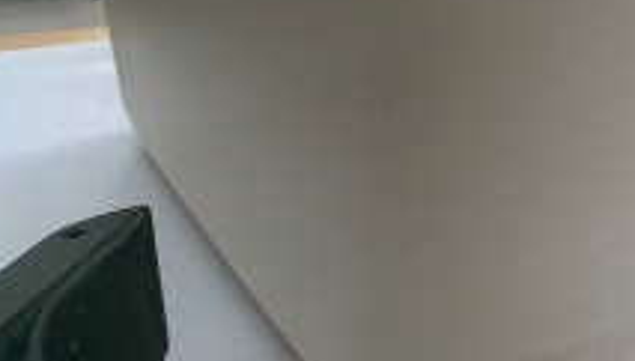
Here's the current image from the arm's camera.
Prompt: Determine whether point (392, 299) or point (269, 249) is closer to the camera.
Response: point (392, 299)

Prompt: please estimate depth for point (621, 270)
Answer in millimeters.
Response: approximately 118mm

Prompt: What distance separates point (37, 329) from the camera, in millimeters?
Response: approximately 69mm

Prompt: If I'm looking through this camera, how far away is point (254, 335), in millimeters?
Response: approximately 210mm

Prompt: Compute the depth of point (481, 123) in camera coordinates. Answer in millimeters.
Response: approximately 95mm

